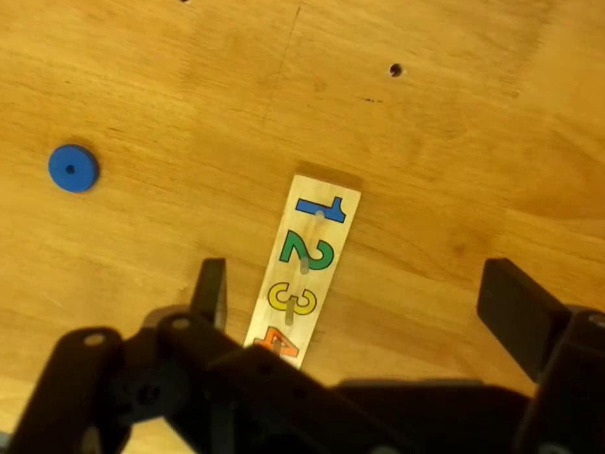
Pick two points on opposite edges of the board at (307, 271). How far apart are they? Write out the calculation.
Real size ~ 5.7 cm
Opposite edges: (269, 259), (332, 280)
Apparent size = sqrt((332 - 269)**2 + (280 - 259)**2) = 66 px
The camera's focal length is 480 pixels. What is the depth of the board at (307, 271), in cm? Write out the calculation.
Distance from the camera = focal length * real size / apparent size = 480 * 5.7 / 66 = 41.5 cm
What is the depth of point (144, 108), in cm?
37.3
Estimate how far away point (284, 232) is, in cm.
39.6
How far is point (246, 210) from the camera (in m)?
0.395
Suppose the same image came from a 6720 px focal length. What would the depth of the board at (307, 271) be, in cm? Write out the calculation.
Distance from the camera = focal length * real size / apparent size = 6720 * 5.7 / 66 = 580.4 cm
